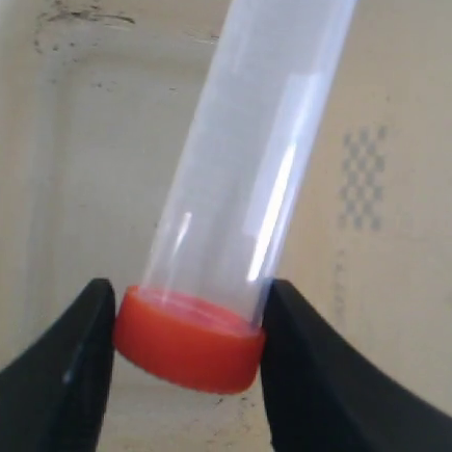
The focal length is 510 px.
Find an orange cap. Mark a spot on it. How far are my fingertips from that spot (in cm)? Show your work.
Where the fingertips would meet: at (189, 317), depth ≈ 12.0 cm
Orange cap: at (189, 341), depth ≈ 9.5 cm
Ahead = object depth - fingertip depth = 9.5 - 12.0 = -2.5 cm
Right of the fingertips ≈ 0.0 cm
Down from the fingertips ≈ -0.2 cm
Total distance = √(ahead² + right² + down²) = √((-2.5)² + 0.0² + (-0.2)²) = 2.5 cm
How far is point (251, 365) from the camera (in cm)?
10.2
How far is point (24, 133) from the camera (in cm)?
26.3
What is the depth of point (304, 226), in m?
0.275
